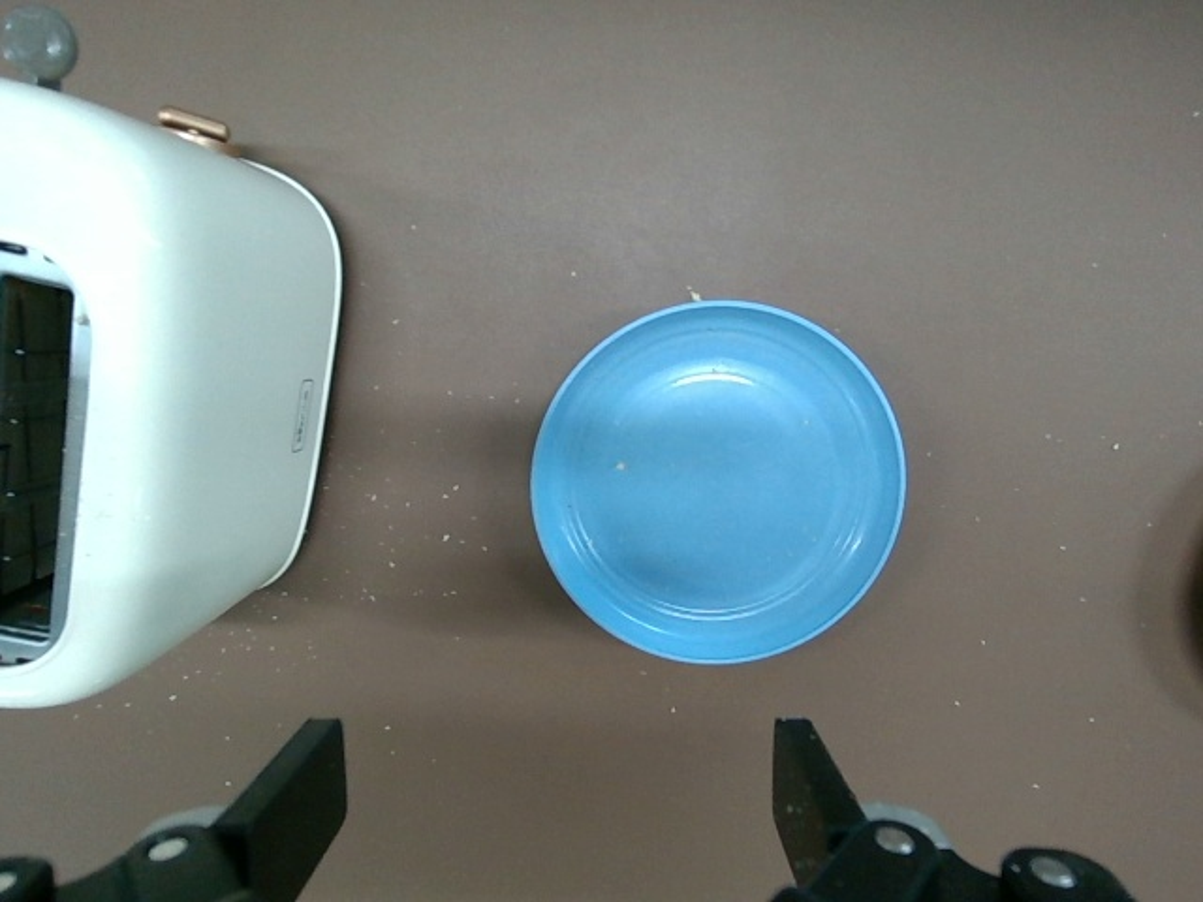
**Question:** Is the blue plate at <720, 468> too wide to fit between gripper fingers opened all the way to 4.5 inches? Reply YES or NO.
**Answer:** YES

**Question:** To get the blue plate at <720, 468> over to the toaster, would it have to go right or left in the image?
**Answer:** left

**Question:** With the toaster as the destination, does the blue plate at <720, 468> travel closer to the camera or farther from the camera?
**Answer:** closer

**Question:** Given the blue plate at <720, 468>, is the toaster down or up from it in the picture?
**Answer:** up

